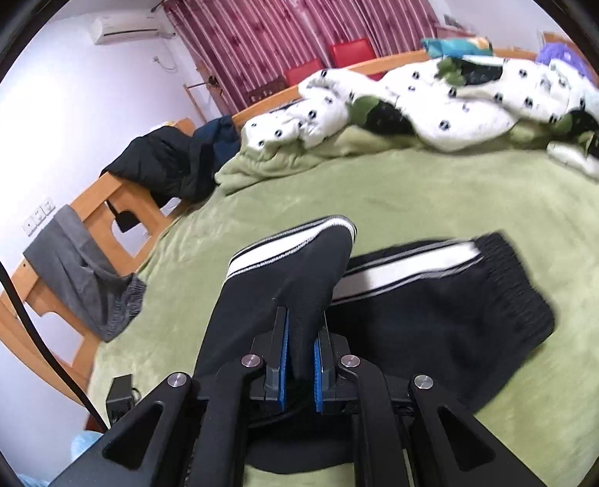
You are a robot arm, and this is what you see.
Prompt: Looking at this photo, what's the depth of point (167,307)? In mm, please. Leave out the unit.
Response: 504

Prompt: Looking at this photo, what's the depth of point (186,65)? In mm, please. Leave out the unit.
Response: 1903

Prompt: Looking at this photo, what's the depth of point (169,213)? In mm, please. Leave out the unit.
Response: 966

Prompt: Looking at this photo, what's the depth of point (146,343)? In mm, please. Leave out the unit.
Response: 431

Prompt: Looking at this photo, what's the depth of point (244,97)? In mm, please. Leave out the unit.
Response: 2105

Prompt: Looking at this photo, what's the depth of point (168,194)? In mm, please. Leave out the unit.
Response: 880

